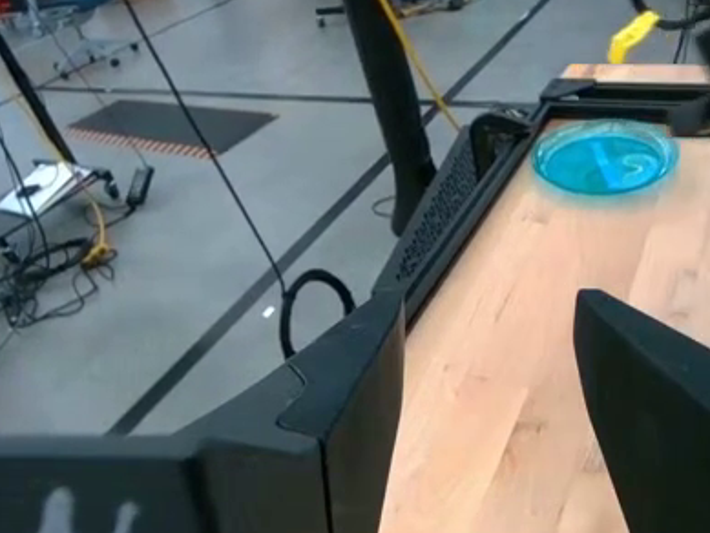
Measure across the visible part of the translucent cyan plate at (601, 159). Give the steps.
Physical span ≈ 15.4 cm
Edges: (533, 157), (678, 157)
Span in pixels = 678 − 533 = 145 px
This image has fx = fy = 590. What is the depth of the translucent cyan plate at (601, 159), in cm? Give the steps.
Distance from the camera = focal length × physical span ÷ span in pixels = 590 × 15.4 ÷ 145 = 62.7 cm
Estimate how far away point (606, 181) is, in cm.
61.9
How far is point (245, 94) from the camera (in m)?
3.648
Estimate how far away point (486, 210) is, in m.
0.615
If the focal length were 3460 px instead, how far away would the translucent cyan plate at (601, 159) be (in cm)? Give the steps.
Distance from the camera = focal length × physical span ÷ span in pixels = 3460 × 15.4 ÷ 145 = 367.5 cm
